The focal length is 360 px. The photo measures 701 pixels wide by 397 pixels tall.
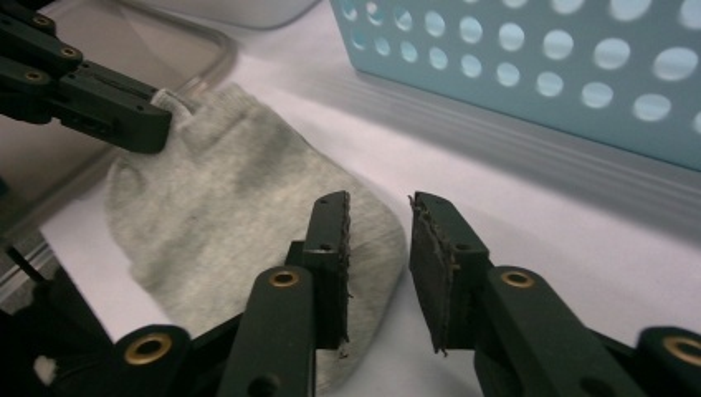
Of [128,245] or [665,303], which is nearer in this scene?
[665,303]

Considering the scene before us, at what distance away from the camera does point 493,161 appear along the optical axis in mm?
139

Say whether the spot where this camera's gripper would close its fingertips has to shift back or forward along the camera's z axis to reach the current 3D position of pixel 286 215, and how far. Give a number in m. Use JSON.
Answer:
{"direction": "forward", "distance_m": 0.023}

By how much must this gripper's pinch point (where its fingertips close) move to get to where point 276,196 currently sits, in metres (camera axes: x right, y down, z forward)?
(-0.038, -0.008, 0.032)

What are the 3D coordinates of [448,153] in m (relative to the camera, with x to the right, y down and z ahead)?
(0.041, -0.019, 0.147)

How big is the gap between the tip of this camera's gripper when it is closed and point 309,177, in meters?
0.045

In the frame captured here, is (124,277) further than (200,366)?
Yes

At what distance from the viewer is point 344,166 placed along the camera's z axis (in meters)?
0.157

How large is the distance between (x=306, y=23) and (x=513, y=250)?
0.203 meters

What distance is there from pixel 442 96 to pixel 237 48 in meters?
0.154

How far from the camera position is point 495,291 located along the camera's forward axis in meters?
0.064

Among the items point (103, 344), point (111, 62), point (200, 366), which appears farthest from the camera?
point (111, 62)

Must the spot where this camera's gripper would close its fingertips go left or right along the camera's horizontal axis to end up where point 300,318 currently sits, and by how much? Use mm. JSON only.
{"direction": "left", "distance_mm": 17}

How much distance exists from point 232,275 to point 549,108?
0.421ft

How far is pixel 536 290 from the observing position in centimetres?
6.4

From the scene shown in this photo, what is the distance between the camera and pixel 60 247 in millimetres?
174

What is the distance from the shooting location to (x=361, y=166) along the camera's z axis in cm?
15.5

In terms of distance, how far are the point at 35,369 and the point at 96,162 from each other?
162mm

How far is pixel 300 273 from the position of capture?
0.070 m

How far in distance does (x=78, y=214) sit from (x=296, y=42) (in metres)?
0.160

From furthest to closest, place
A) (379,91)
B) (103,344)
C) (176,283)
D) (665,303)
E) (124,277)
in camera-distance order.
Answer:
(103,344) > (379,91) > (124,277) > (176,283) > (665,303)

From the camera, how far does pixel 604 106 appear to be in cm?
11.8

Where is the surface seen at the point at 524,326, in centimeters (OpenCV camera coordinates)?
(2.7, 2.0, 5.5)

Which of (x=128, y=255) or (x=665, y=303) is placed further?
(x=128, y=255)

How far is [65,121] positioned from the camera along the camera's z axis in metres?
0.155

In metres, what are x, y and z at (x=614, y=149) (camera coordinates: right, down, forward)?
(0.095, -0.018, 0.128)

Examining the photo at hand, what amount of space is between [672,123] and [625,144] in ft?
0.052
